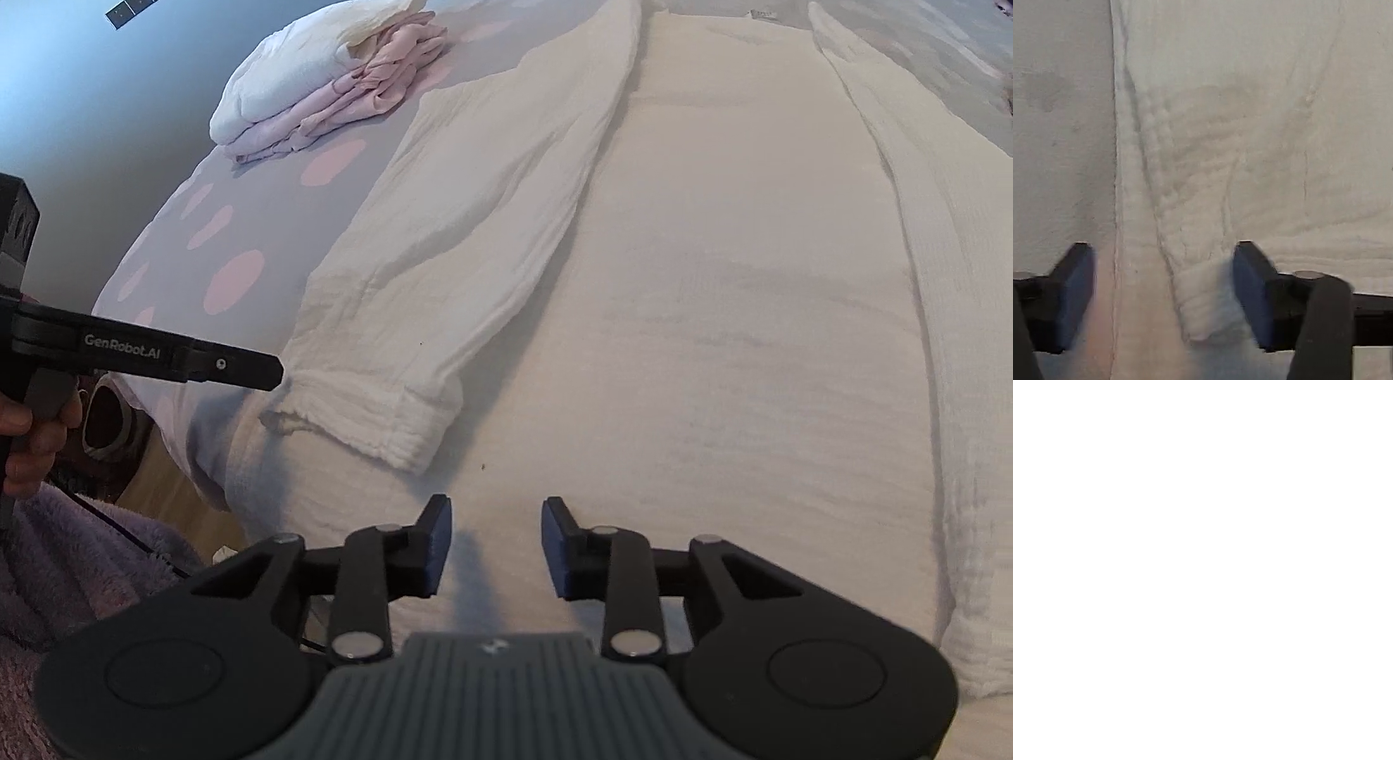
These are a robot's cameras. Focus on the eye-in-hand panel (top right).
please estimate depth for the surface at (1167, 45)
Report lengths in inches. Approximately 8.4in.
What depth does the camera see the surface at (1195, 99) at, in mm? Approximately 207mm.
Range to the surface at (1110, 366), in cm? Approximately 17.5cm.
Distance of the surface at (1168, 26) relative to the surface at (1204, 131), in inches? Approximately 2.0in.
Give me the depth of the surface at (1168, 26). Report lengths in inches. Approximately 8.5in.
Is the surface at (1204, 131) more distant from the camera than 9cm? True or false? True.
